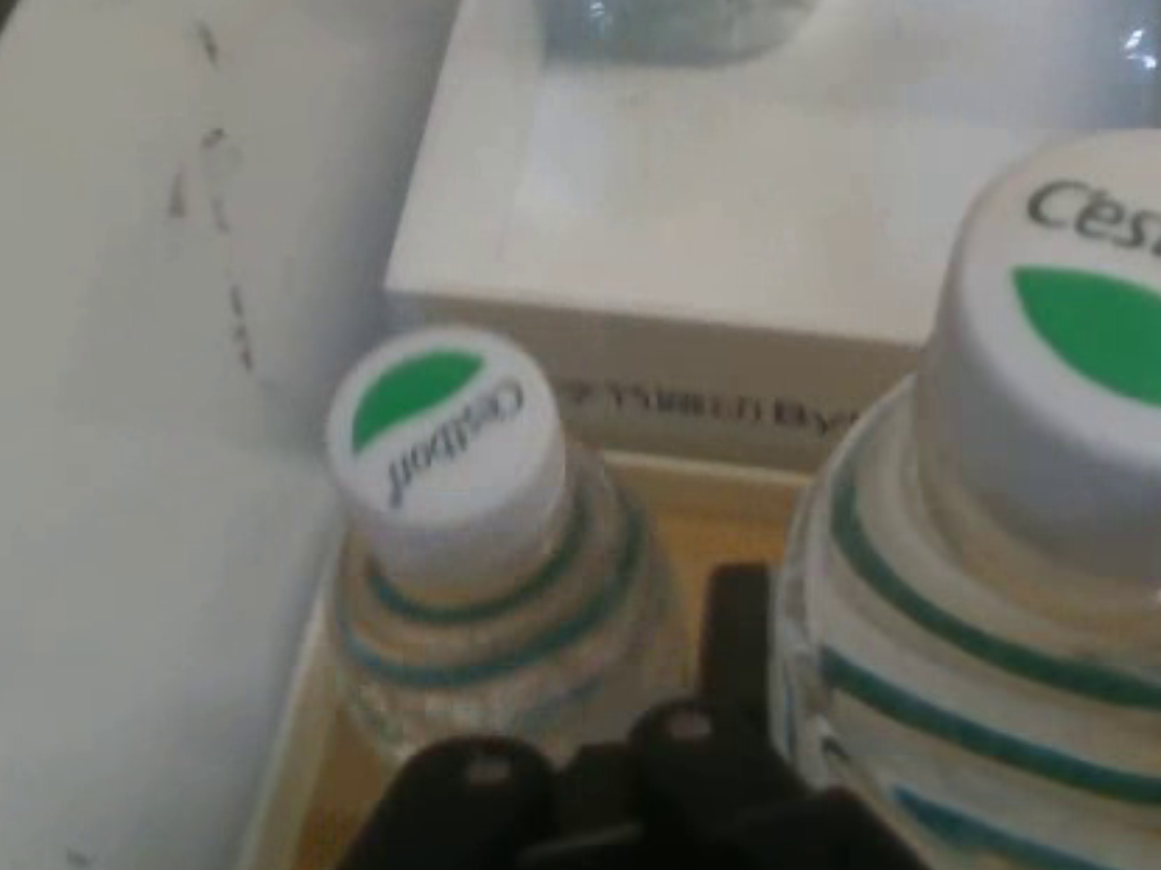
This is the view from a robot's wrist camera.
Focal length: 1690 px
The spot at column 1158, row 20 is 0.0 centimeters above the table.
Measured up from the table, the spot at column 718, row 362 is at 6.1 centimeters.
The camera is 39.4 centimeters above the table.
